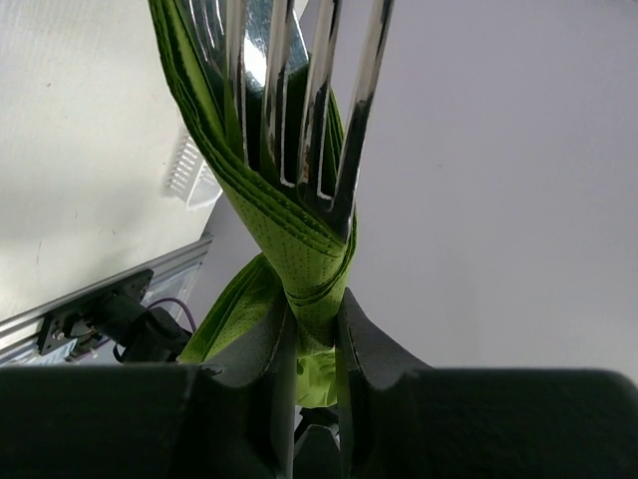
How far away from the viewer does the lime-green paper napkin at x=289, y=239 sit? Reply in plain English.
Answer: The depth is 3.7 inches.
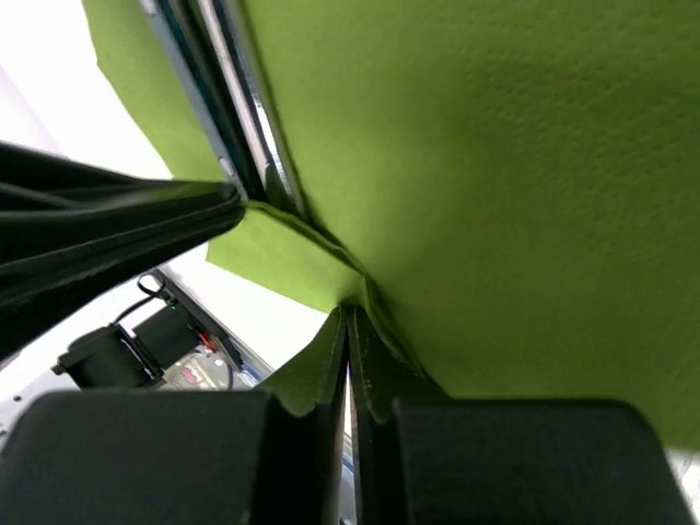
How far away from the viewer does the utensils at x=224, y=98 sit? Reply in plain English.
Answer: The depth is 5.1 inches.
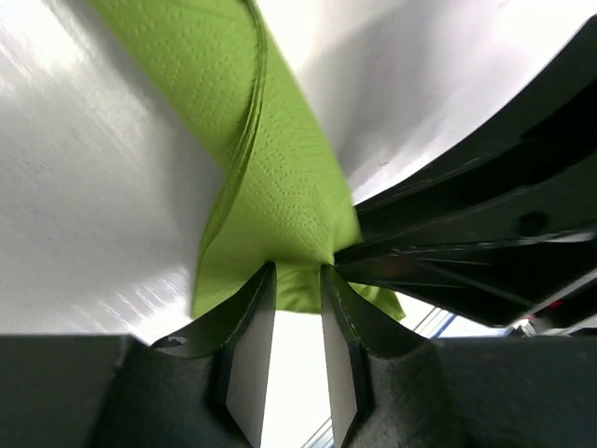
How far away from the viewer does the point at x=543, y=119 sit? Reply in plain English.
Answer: The depth is 4.7 inches.
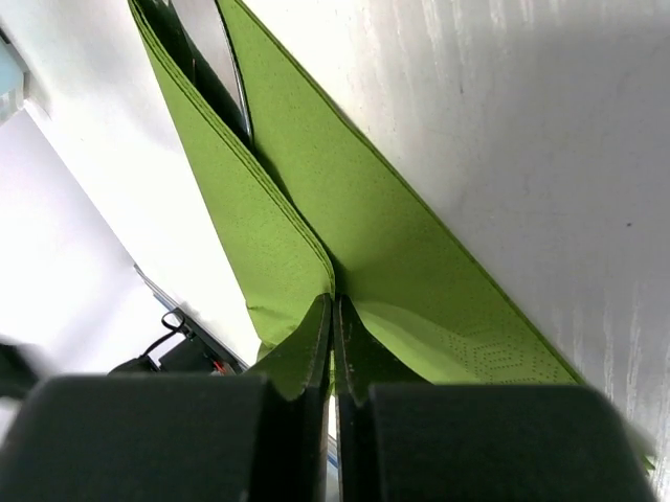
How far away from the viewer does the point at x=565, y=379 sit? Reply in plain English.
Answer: The depth is 4.1 inches.
